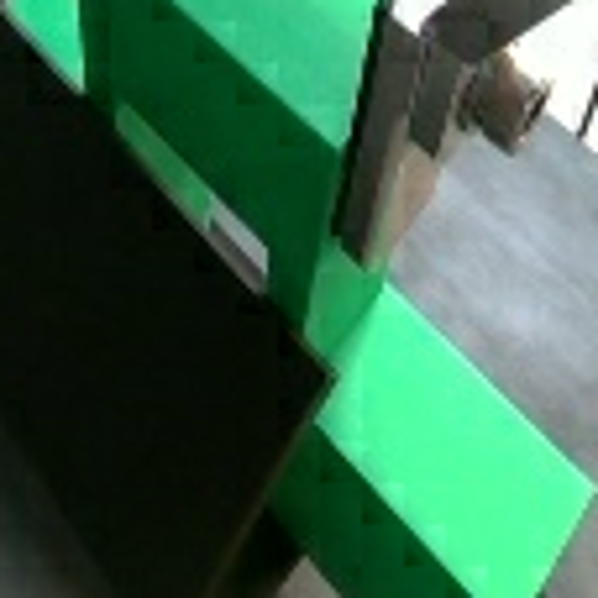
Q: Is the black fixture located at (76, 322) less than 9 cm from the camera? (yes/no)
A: No
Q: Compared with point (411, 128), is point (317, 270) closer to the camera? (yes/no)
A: No
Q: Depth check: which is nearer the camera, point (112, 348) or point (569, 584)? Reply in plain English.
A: Looks like point (112, 348).
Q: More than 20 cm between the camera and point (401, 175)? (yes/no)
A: No
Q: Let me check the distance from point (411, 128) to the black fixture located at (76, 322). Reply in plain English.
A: They're about 7.5 cm apart.
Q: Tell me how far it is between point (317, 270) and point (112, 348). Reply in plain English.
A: About 4.1 cm.
